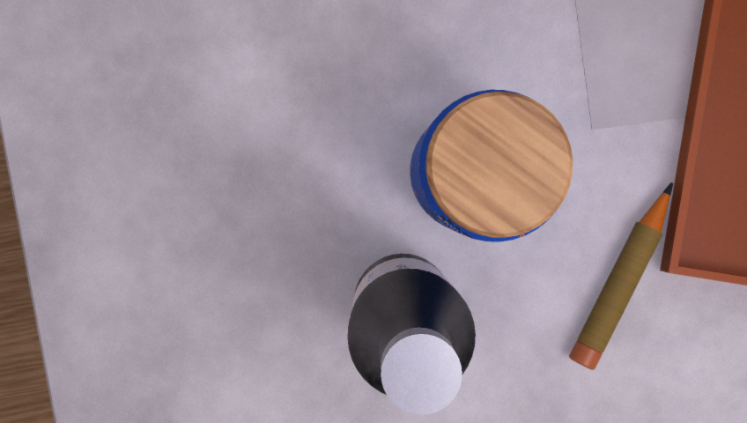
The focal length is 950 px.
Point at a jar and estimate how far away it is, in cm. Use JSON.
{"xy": [492, 166], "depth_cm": 43.9}
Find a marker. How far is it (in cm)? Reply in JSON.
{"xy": [621, 284], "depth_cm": 56.5}
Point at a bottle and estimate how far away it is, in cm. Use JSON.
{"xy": [410, 333], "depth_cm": 35.5}
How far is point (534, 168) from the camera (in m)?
0.439
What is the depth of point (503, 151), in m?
0.439
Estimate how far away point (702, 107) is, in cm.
56.1
